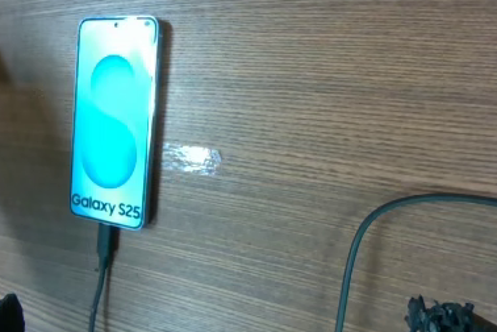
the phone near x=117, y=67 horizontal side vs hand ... left
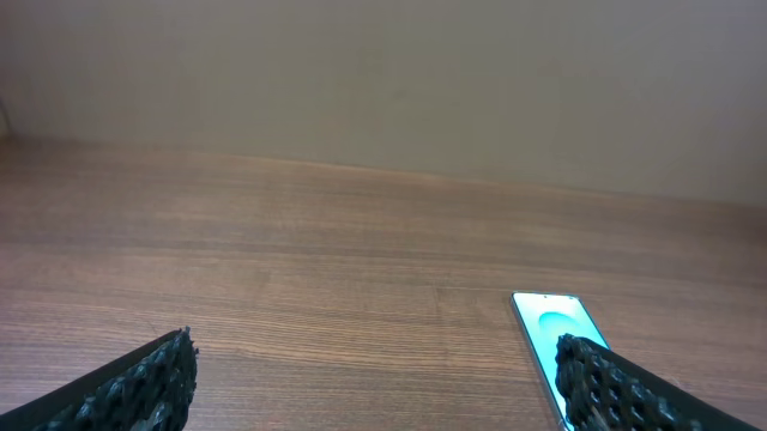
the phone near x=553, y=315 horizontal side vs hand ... right
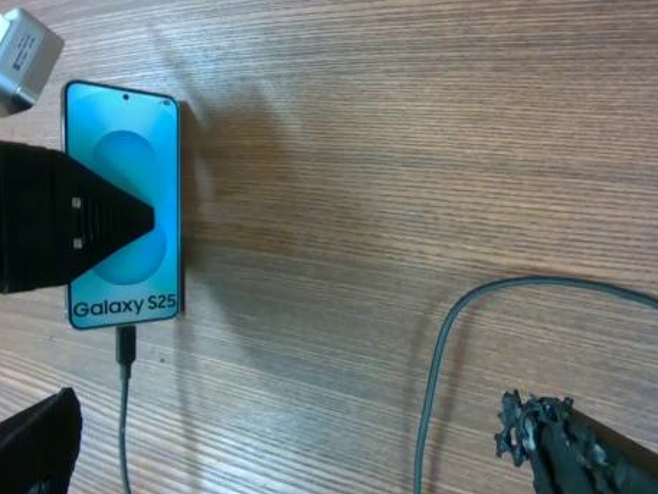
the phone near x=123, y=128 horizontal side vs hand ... left
